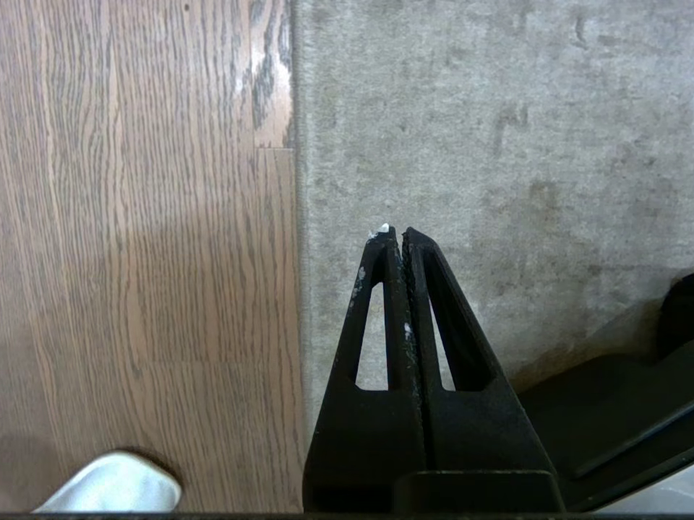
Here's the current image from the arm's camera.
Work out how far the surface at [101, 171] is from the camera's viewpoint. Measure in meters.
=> The camera is 0.466 meters from the surface at [101, 171].
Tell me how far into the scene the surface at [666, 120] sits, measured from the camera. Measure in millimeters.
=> Close to 431 millimeters.
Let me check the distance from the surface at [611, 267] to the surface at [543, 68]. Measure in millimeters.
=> approx 208 millimeters
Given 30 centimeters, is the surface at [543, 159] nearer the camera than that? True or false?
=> False
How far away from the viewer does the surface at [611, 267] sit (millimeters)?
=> 472 millimeters or so.
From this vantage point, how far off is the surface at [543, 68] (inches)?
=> It's 16.6 inches away.
